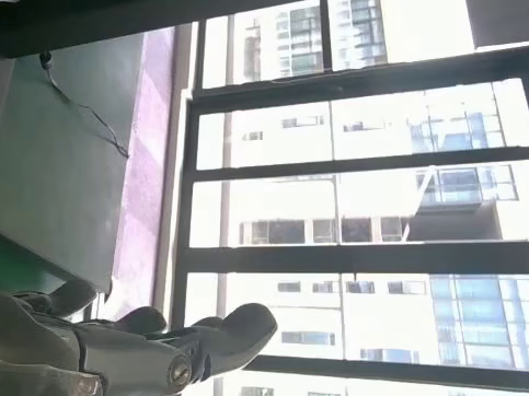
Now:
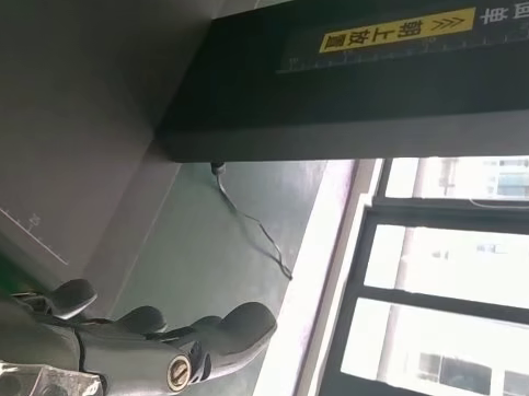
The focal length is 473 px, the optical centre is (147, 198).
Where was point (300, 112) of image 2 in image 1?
out of view
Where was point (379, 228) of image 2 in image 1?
[202, 117]
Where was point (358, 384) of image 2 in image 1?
[206, 254]
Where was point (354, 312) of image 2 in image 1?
[192, 195]
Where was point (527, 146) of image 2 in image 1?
[251, 3]
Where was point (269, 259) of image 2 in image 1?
[106, 142]
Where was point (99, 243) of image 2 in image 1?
out of view
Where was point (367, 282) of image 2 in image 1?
[199, 167]
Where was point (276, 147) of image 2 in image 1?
[90, 30]
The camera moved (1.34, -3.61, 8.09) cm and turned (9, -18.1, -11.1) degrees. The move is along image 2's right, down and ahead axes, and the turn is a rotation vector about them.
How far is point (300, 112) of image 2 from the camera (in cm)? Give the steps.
In image 1: out of view, so can't triangulate
Depth by eye: about 28.4 cm
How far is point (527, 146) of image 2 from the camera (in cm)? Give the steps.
In image 1: (251, 3)
Lens distortion: too large to triangulate
Depth by eye: about 22.2 cm
